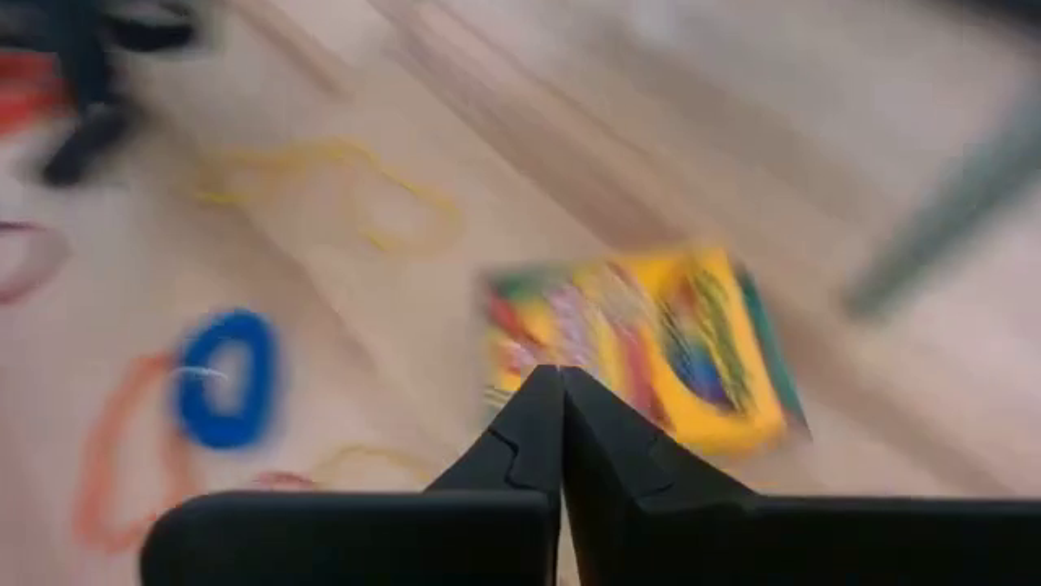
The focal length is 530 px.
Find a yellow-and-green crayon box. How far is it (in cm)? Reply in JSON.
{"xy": [648, 318], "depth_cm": 22.3}
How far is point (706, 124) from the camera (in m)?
0.27
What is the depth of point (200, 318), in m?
0.23
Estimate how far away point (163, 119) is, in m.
0.28
